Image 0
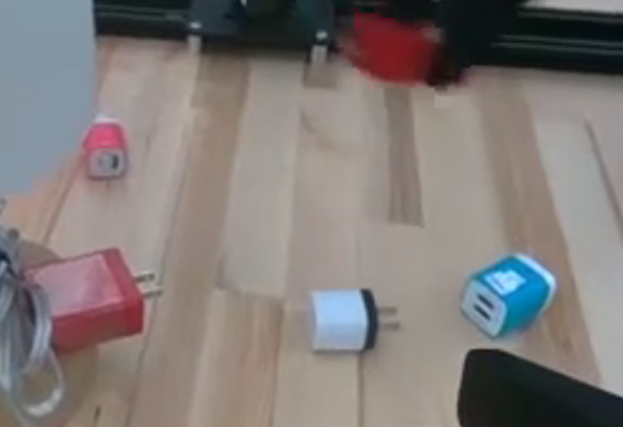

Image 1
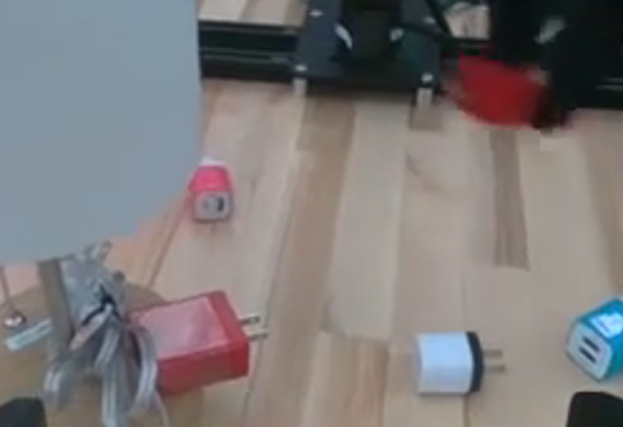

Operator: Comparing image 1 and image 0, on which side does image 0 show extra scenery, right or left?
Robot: Right
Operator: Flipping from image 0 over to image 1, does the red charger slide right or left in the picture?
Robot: Right
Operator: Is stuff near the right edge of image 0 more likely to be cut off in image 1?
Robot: Yes
